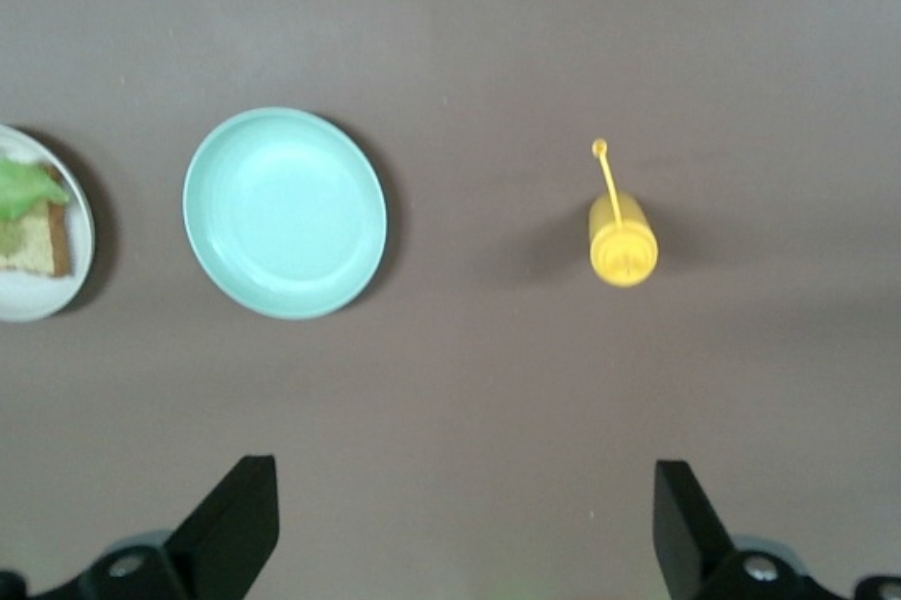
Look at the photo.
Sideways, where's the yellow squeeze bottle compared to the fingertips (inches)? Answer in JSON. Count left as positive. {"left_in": -3.5}
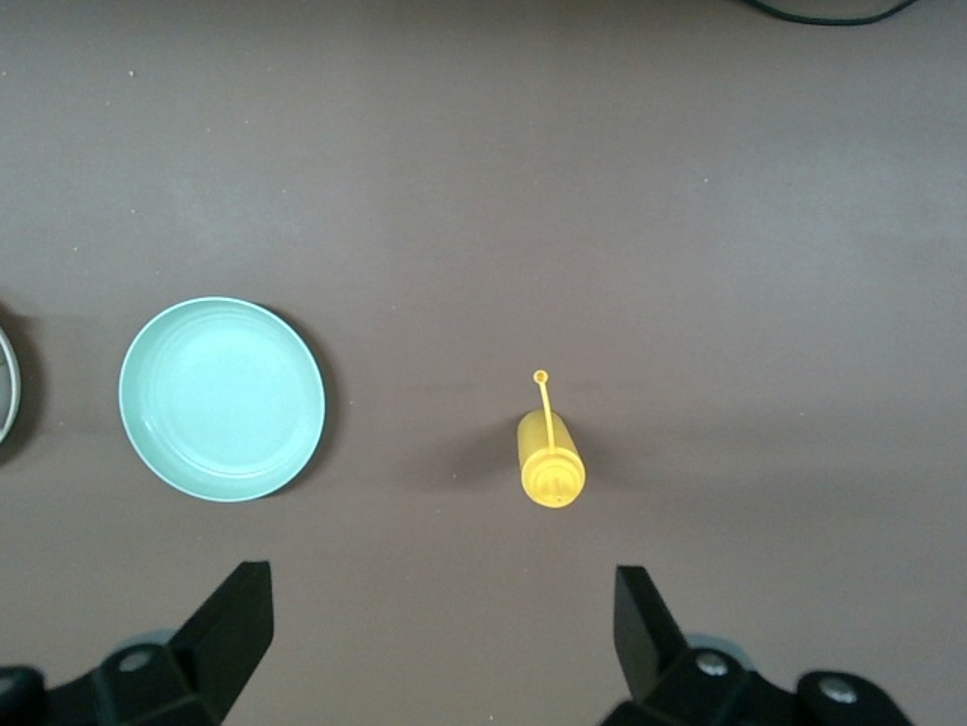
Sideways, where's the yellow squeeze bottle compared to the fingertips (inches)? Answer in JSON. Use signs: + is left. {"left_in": -2.4}
